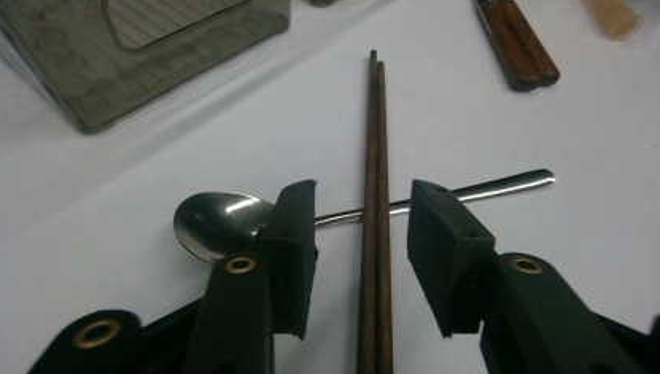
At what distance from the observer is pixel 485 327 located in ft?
0.236

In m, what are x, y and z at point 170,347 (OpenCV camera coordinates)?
(-0.030, 0.030, 0.064)

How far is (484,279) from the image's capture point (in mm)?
72

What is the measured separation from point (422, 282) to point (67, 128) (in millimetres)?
187

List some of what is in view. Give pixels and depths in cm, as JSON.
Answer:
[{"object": "brown chopsticks", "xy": [376, 193], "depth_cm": 16.4}, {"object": "metal spoon", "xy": [226, 223], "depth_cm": 11.5}]

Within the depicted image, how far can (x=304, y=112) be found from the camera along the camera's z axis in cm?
19.5

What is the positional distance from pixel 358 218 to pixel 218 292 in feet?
0.329

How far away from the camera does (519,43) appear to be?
0.775ft

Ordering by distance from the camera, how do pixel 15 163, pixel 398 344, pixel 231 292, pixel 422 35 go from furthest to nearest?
pixel 422 35, pixel 15 163, pixel 398 344, pixel 231 292

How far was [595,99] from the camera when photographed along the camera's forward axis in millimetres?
224

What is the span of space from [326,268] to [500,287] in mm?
85

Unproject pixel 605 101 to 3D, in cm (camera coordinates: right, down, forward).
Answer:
(18.1, -5.6, 22.3)

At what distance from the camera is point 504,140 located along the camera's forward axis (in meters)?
0.194

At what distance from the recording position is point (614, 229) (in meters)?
0.165

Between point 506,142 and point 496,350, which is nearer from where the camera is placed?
point 496,350

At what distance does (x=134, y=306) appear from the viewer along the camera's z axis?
0.128m

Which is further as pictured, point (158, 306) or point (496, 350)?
point (158, 306)
